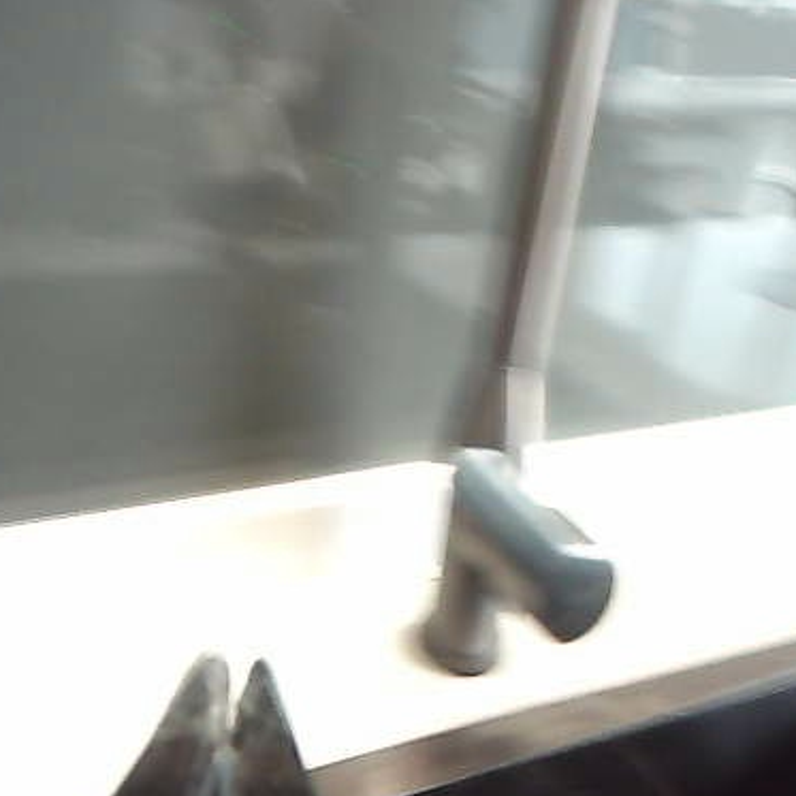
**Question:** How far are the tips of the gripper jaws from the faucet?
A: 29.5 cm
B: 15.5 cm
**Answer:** A

